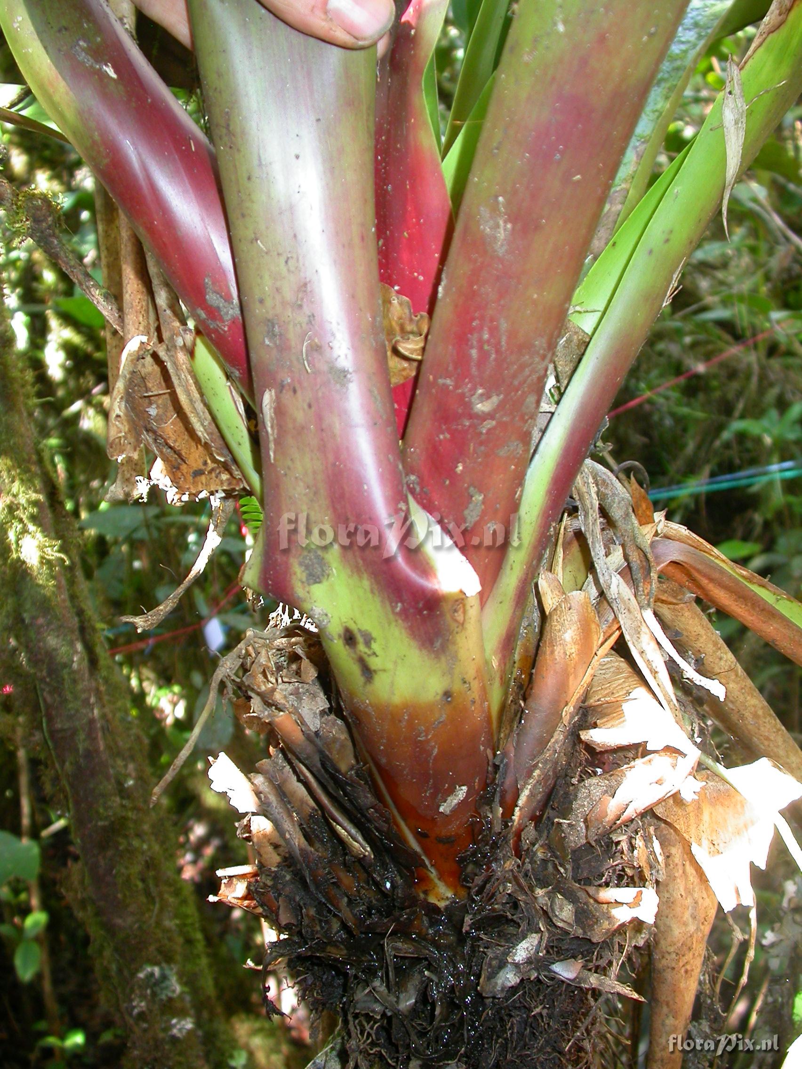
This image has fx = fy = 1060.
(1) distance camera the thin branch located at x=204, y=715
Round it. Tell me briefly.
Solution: Around 0.32m.
